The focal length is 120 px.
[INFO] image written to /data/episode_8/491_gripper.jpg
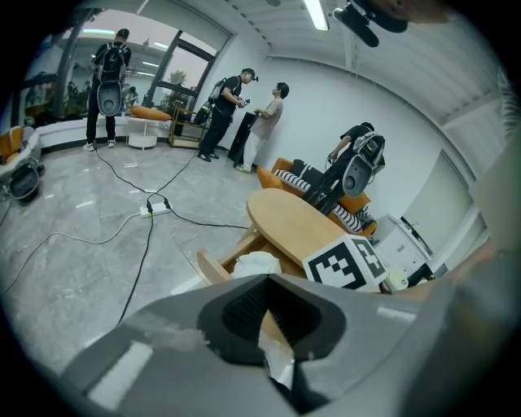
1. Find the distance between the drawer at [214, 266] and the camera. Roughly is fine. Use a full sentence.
In camera coordinates, the drawer at [214, 266] has a depth of 237 millimeters.
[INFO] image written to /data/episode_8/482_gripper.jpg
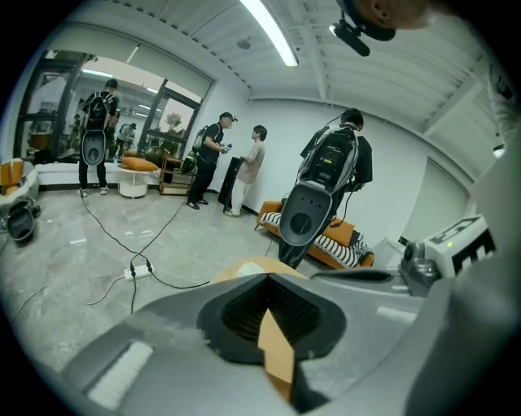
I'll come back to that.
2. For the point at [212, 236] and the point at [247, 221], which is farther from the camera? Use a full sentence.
Between the point at [212, 236] and the point at [247, 221], the one lying at greater depth is the point at [247, 221].
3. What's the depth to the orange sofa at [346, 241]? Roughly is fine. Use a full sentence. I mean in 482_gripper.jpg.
The z-distance from the camera to the orange sofa at [346, 241] is 1561 millimeters.
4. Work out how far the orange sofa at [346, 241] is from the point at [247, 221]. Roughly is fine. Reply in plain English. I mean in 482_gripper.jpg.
Straight-line distance, the orange sofa at [346, 241] to the point at [247, 221]: 1610 millimeters.
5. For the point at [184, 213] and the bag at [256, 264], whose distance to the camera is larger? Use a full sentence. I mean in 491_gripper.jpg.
Of the pair the point at [184, 213] and the bag at [256, 264], the one farther out is the point at [184, 213].
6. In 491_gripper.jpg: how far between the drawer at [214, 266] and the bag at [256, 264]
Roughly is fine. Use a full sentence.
Going straight from the drawer at [214, 266] to the bag at [256, 264] covers 89 millimeters.
